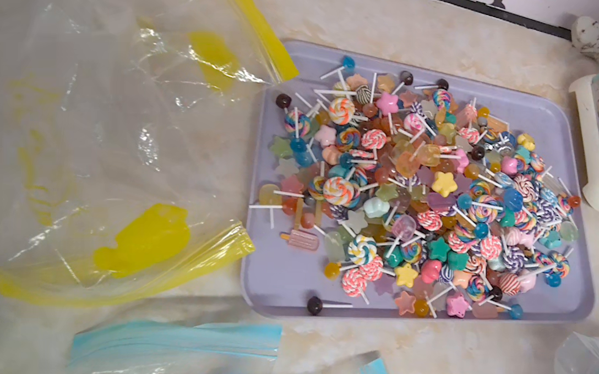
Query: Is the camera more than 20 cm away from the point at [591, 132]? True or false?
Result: True.
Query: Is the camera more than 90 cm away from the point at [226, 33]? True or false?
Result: False.
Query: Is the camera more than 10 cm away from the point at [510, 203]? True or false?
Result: True.
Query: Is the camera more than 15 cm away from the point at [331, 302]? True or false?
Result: True.
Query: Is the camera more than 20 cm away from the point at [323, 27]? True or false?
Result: True.
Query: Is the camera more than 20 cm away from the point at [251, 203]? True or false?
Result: True.
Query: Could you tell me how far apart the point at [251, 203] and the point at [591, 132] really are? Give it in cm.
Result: About 40.4 cm.
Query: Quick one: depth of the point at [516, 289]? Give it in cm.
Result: The point at [516, 289] sits about 32.4 cm away.
